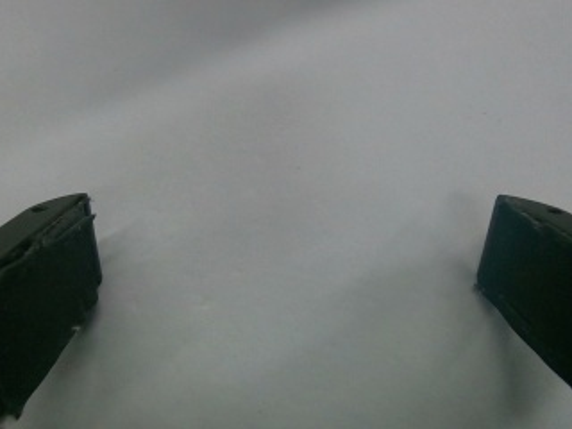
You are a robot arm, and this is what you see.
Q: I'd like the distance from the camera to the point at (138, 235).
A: Depth: 10.0 centimetres.
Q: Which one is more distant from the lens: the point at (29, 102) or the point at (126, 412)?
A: The point at (29, 102), it's more distant.
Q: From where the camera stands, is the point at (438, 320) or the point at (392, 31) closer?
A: The point at (438, 320) is closest.
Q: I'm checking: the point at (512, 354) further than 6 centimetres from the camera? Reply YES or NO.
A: YES
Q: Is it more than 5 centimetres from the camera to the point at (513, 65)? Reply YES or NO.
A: YES
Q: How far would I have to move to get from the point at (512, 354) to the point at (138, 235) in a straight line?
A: Estimated: 9.4 centimetres.
